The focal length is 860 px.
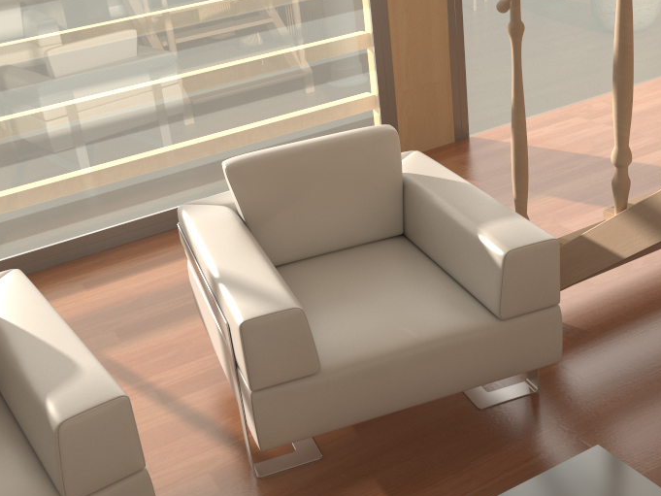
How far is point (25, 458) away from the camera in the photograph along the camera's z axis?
198 cm

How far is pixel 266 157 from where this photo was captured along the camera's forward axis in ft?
8.78

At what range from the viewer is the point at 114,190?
392 centimetres

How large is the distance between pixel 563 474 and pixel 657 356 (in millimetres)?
1026

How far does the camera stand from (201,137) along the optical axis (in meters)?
4.04

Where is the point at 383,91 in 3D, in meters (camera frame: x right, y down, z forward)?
(0.28, -0.81, 4.46)

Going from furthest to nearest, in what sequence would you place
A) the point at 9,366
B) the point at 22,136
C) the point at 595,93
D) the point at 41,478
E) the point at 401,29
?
the point at 595,93 → the point at 401,29 → the point at 22,136 → the point at 9,366 → the point at 41,478

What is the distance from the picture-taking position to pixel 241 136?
4.15m

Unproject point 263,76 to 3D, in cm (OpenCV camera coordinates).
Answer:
(-32, -83, 410)

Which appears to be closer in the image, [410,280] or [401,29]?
[410,280]

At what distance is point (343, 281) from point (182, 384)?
72 centimetres

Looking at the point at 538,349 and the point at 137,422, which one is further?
the point at 137,422

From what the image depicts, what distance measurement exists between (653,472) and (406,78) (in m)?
2.68

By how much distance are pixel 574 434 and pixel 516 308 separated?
0.43 metres

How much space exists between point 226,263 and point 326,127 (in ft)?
6.95

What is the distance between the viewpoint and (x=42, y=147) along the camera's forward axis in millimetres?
3689

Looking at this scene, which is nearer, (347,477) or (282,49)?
(347,477)

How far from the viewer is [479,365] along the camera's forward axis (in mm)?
2352

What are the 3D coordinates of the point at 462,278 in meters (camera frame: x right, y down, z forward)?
(0.38, 0.09, 2.48)

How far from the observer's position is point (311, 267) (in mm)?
2692

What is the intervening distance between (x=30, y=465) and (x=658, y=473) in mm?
1571

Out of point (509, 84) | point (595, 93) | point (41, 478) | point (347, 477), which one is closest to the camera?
point (41, 478)

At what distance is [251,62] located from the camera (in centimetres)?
404
